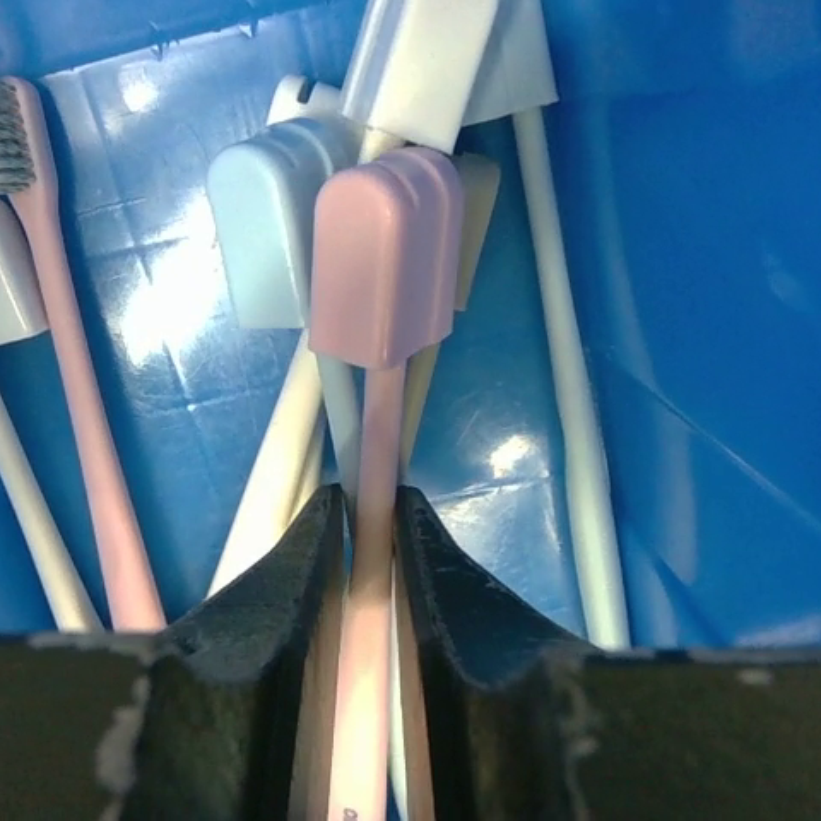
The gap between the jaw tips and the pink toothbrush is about 63mm.
